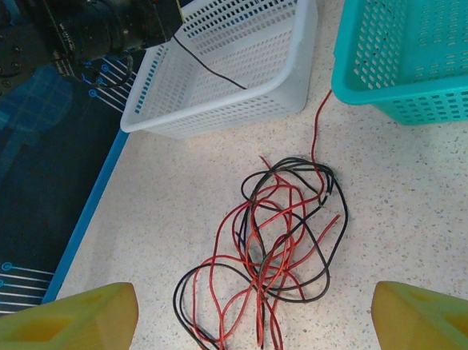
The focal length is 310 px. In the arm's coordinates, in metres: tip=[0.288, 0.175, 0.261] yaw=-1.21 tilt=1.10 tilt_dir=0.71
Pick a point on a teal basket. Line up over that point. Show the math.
Teal basket: at (419, 53)
Where the gripper would land: (416, 341)
Offset right in the image ≈ 0.085 m
Offset up in the image ≈ 0.306 m
Image right, in the arm's axes = (cos(yaw), sin(yaw)) = (cos(-1.21), sin(-1.21)) = (0.353, -0.936)
Image up, in the arm's axes = (-sin(yaw), cos(yaw)) = (0.936, 0.353)
Move = offset right · image right + offset up · image up = 0.085 · (0.353, -0.936) + 0.306 · (0.936, 0.353) = (0.316, 0.028) m
New position = tip + move = (0.288, 0.175) + (0.316, 0.028) = (0.604, 0.203) m
Distance to move = √(0.316² + 0.028²) = 0.317 m
Already lined up (within 0.02 m)? 0.317 ≥ 0.02, so no
